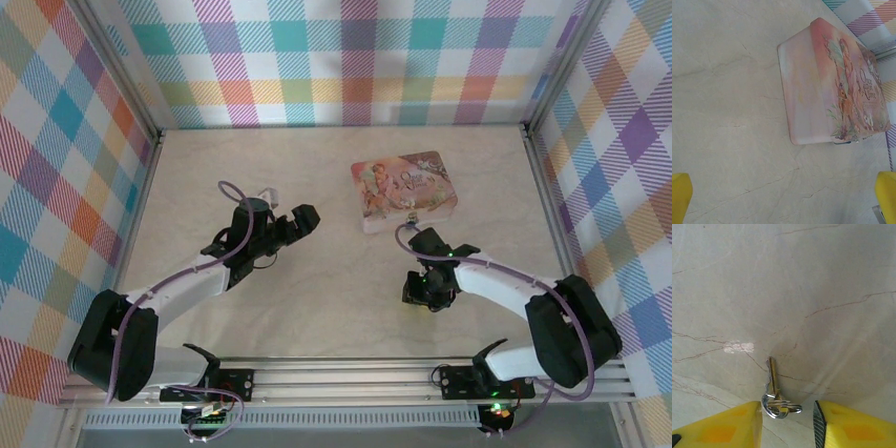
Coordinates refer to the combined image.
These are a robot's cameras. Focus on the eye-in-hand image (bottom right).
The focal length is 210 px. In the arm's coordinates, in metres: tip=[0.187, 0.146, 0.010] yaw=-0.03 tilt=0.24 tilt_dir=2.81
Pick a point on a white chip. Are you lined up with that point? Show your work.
White chip: pixel (738, 347)
Where the gripper would land: (788, 411)
Gap right in the picture ≈ -0.021 m
Gap up in the picture ≈ 0.029 m
Picture right, in the arm's axes = (cos(yaw), sin(yaw)) = (cos(-0.03), sin(-0.03)) = (1.000, -0.030)
Picture up, in the arm's axes = (-sin(yaw), cos(yaw)) = (0.030, 1.000)
Move = gap right × picture right + gap up × picture up = -0.021 × (1.000, -0.030) + 0.029 × (0.030, 1.000) = (-0.020, 0.030) m
New position = tip + move = (0.187, 0.146) + (-0.020, 0.030) = (0.167, 0.176) m
Length of the move = √((-0.020)² + 0.030²) = 0.036 m
Lined up (within 0.02 m)? 0.036 ≥ 0.02, so no
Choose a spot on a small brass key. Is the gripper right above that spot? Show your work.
Small brass key: pixel (772, 376)
Where the gripper would land: (788, 411)
Gap right in the picture ≈ -0.007 m
Gap up in the picture ≈ 0.018 m
Picture right, in the arm's axes = (cos(yaw), sin(yaw)) = (cos(-0.03), sin(-0.03)) = (1.000, -0.030)
Picture up, in the arm's axes = (-sin(yaw), cos(yaw)) = (0.030, 1.000)
Move = gap right × picture right + gap up × picture up = -0.007 × (1.000, -0.030) + 0.018 × (0.030, 1.000) = (-0.006, 0.018) m
New position = tip + move = (0.187, 0.146) + (-0.006, 0.018) = (0.181, 0.164) m
Length of the move = √((-0.006)² + 0.018²) = 0.019 m
Lined up (within 0.02 m)? 0.019 < 0.02, so yes
